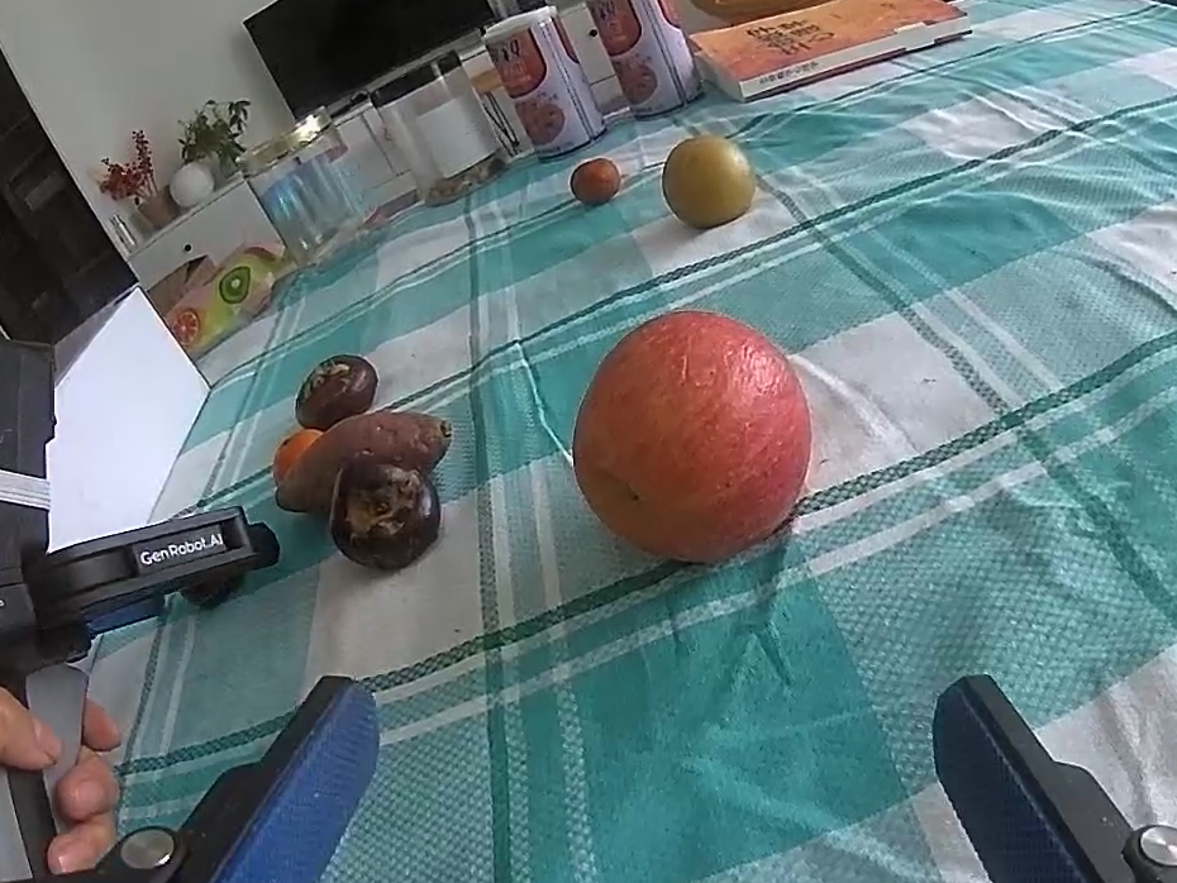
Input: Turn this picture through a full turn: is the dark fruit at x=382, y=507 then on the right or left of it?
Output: Left
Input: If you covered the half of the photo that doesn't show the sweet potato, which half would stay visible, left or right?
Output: Left
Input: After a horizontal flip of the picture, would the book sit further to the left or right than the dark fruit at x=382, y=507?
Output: Left
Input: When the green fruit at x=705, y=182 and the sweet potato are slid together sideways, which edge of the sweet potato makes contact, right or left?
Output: Right
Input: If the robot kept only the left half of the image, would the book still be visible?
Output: No
